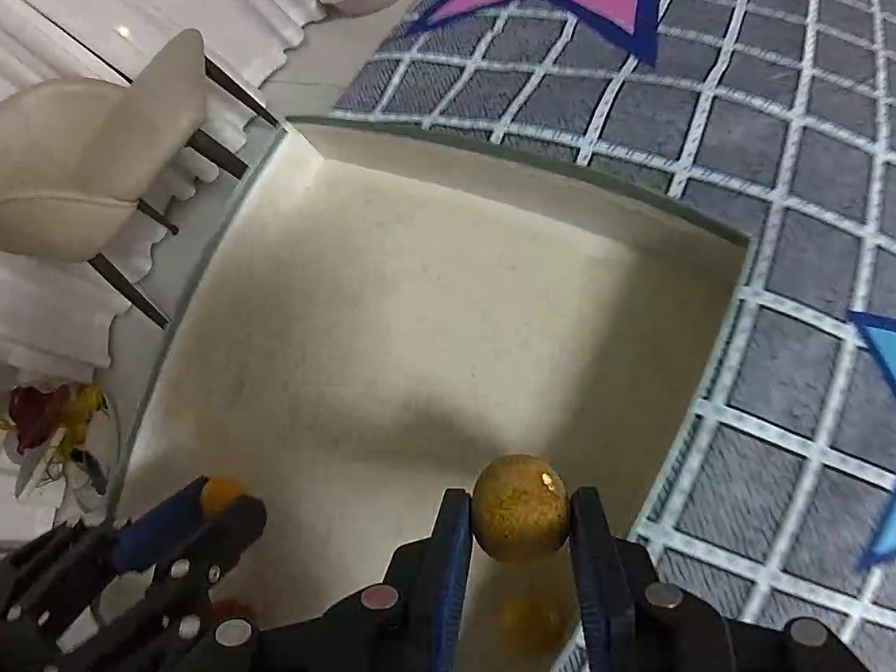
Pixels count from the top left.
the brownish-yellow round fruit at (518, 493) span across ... 2.2 centimeters.
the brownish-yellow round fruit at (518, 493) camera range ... 10.8 centimeters.
